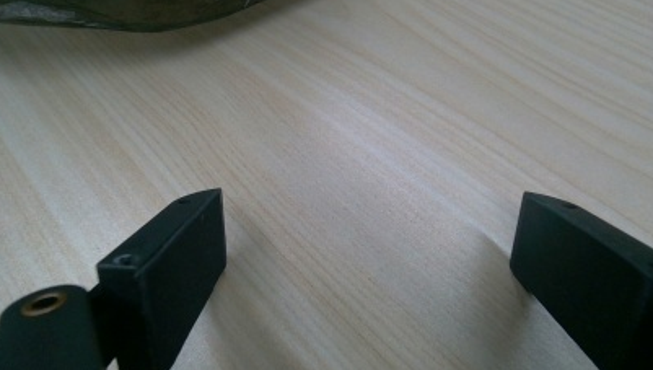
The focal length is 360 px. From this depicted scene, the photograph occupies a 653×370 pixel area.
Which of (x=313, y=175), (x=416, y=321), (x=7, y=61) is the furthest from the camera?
(x=7, y=61)

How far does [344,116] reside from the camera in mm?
127

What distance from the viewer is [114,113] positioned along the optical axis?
129mm

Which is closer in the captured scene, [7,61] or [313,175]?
[313,175]

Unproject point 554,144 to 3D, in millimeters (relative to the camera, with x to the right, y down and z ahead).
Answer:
(79, -14, 121)

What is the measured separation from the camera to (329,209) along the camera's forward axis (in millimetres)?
111

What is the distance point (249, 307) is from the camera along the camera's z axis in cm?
9.8

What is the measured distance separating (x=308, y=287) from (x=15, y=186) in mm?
101

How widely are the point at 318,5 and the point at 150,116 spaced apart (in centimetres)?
8.5

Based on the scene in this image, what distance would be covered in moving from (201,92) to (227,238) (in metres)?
0.06

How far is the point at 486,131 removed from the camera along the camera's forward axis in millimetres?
124

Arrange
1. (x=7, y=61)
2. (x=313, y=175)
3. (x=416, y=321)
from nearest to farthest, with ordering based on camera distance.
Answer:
(x=416, y=321) → (x=313, y=175) → (x=7, y=61)

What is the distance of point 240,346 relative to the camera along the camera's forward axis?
9.4cm

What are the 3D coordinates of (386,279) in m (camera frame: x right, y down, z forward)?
(0.017, 0.027, 0.101)

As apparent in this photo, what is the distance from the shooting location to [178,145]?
0.12m

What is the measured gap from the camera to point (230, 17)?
0.509 ft

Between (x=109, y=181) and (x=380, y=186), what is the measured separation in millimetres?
88

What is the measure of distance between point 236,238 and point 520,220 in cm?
7.8

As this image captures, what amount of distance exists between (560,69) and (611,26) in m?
0.04

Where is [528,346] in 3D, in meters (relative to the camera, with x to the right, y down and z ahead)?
(0.053, 0.043, 0.092)

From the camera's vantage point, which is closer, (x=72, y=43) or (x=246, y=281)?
(x=246, y=281)

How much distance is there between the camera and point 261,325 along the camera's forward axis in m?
0.10

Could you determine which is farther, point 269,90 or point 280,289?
point 269,90
